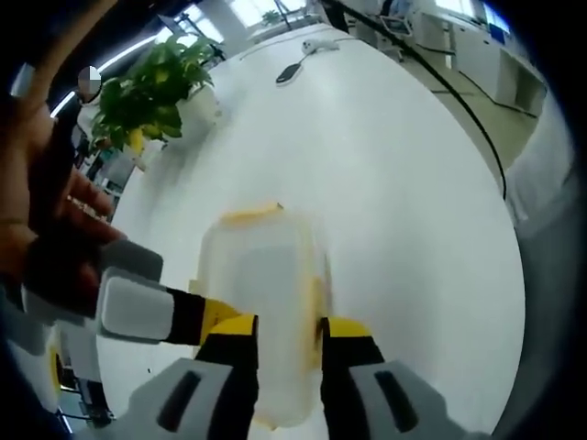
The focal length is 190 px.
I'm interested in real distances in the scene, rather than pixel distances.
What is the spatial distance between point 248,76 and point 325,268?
2.388 feet

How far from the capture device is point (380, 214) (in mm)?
187

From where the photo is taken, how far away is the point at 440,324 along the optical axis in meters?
0.120

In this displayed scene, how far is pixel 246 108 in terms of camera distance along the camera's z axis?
0.405 meters

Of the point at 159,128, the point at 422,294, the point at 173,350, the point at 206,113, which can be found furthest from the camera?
the point at 206,113

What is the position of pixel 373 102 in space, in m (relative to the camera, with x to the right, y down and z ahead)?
(0.140, -0.210, 0.253)

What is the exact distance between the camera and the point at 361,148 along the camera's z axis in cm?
22.6

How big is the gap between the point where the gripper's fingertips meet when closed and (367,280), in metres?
0.087

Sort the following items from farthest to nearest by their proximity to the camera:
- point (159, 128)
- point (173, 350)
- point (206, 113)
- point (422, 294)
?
point (206, 113) → point (159, 128) → point (173, 350) → point (422, 294)

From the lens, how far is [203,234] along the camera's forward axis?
28.2 centimetres

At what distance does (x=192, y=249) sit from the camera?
28.0cm

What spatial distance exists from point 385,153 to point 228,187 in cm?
23.8

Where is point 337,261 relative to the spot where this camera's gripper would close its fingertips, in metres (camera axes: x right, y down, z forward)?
(0.049, -0.016, 0.063)

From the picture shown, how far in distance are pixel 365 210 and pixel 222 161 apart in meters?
0.276

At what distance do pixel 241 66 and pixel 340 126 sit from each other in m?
0.852

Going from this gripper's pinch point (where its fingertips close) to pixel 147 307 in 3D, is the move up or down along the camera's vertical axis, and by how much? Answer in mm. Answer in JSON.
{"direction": "up", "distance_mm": 22}

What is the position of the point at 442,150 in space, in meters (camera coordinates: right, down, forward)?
(0.196, -0.099, 0.177)

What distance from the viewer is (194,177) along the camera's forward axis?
363mm

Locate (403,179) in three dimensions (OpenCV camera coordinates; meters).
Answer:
(0.128, -0.055, 0.189)

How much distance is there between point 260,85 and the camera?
1.460 ft

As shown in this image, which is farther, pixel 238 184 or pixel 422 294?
pixel 238 184

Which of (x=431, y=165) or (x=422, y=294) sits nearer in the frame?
(x=422, y=294)

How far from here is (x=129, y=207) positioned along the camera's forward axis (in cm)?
53.6

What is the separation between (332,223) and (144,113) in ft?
1.385

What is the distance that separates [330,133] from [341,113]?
53 millimetres

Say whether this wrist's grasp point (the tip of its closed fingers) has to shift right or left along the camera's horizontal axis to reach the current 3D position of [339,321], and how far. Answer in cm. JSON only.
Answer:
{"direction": "right", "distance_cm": 3.1}

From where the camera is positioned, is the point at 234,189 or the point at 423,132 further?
the point at 234,189
